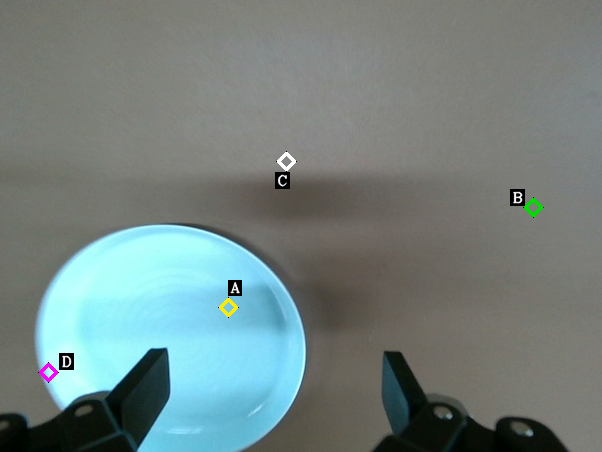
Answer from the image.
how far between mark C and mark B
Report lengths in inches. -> About 6.9 in
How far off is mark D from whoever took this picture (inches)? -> About 10.3 in
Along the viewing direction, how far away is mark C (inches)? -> About 9.6 in
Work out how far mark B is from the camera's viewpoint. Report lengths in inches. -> About 9.9 in
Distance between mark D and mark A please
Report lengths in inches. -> About 5.4 in
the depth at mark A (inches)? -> About 10.3 in
